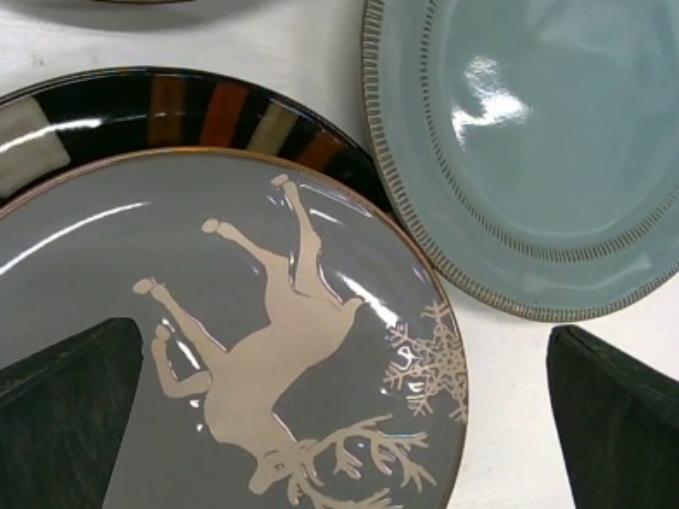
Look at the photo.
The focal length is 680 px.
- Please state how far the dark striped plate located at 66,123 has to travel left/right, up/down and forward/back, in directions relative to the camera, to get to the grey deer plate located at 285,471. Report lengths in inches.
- right: 2.6 inches; down: 5.1 inches; forward: 2.1 inches
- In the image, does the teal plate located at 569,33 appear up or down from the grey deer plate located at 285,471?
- up
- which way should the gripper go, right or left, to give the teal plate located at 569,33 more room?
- left
